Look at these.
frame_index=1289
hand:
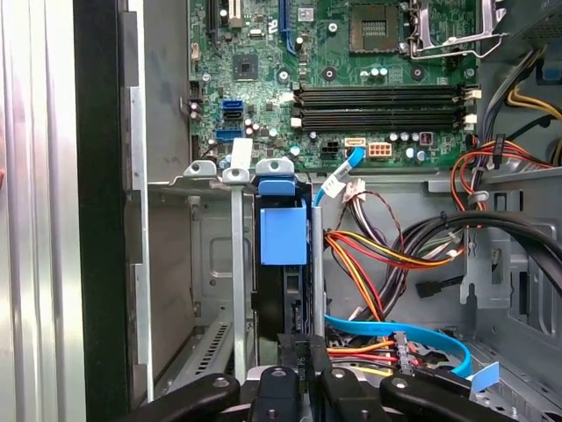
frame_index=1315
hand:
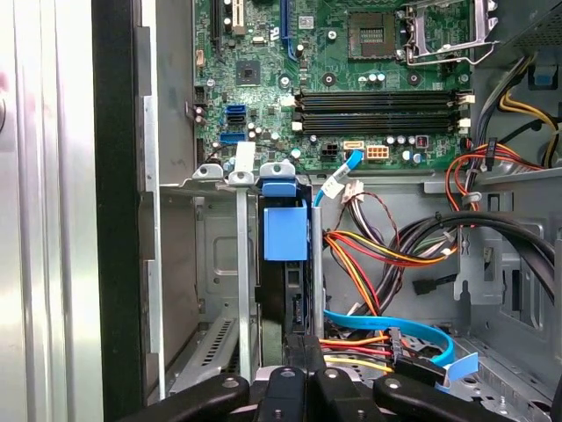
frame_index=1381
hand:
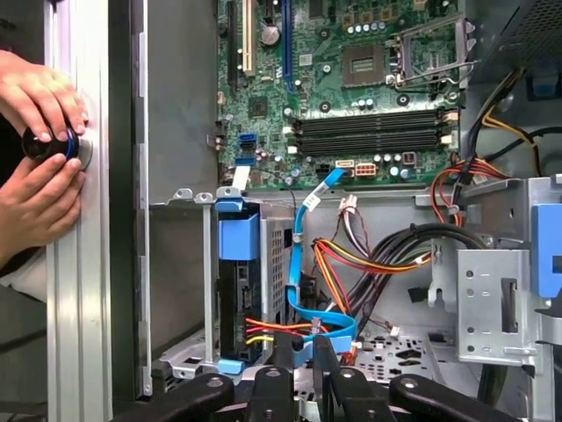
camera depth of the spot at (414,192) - 0.34 m
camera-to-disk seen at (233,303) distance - 0.23 m
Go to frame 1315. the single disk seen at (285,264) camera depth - 0.17 m
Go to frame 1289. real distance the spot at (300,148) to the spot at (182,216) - 0.11 m
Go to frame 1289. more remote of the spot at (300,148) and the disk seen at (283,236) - the spot at (300,148)
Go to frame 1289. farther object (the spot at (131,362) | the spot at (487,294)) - the spot at (487,294)
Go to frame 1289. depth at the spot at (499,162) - 0.26 m
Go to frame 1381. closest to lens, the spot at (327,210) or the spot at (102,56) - the spot at (327,210)
